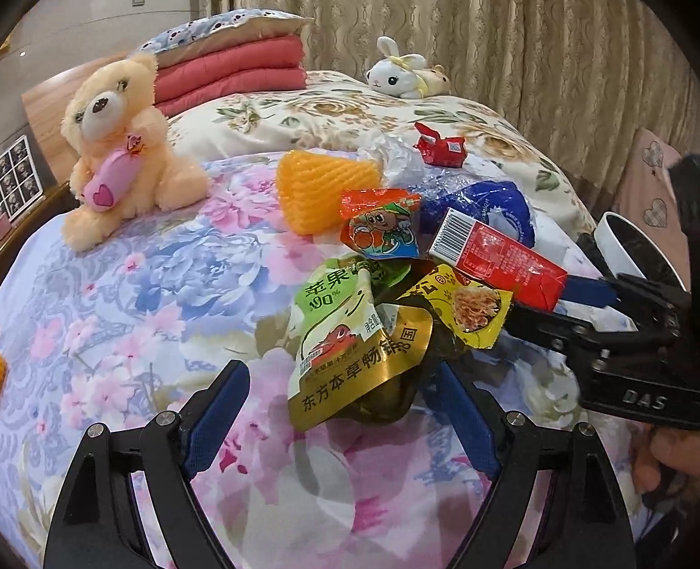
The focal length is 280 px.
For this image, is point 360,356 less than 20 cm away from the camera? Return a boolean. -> true
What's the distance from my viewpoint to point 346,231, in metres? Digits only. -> 0.170
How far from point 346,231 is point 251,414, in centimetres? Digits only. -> 11.8
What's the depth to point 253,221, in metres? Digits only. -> 0.236
